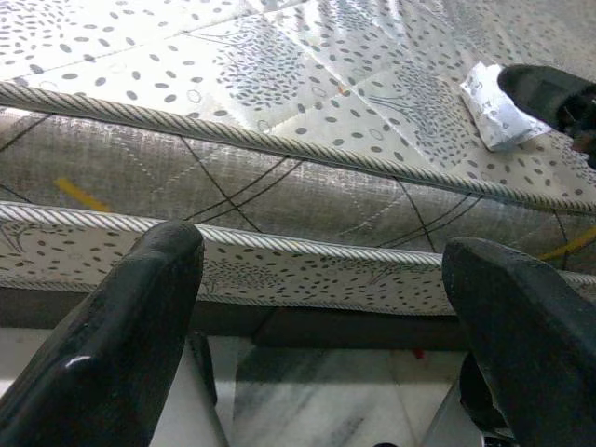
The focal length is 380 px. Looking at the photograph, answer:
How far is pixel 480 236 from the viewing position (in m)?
0.290

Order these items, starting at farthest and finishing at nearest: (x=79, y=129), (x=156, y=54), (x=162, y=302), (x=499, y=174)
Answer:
(x=499, y=174), (x=156, y=54), (x=79, y=129), (x=162, y=302)

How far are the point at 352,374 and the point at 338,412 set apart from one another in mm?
60

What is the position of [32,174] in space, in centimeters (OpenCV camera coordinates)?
(-14.9, -2.9, 20.8)

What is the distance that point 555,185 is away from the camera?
30.4 centimetres

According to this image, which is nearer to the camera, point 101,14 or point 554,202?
point 101,14

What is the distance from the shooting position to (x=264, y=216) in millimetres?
248

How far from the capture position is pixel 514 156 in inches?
12.04

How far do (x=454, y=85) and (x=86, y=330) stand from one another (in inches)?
13.79

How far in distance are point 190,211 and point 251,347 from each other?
1.284 ft

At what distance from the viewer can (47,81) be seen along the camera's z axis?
205mm

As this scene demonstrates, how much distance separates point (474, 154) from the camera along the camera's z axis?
0.293 m

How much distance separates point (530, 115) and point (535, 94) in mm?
16

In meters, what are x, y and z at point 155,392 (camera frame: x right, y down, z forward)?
(-0.028, 0.032, 0.072)

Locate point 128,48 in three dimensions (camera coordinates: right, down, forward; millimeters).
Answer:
(-108, -111, 235)

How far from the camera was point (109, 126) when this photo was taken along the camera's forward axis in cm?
20.6

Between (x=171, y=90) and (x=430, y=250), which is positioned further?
(x=430, y=250)

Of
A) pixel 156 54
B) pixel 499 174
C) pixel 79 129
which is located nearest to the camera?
pixel 79 129

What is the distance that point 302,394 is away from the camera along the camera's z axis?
1.874ft

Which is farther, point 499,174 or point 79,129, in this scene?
point 499,174

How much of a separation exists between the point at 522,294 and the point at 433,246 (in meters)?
0.229

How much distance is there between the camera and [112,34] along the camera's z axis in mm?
237
